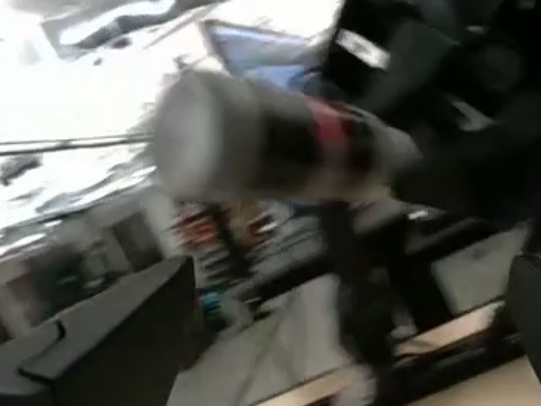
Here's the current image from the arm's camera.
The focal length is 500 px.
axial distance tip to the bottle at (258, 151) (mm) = 21
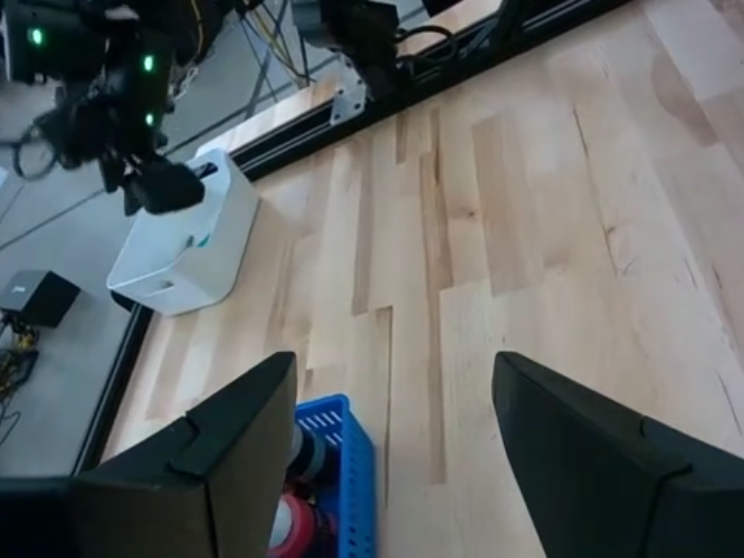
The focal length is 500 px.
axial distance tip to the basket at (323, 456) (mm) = 186
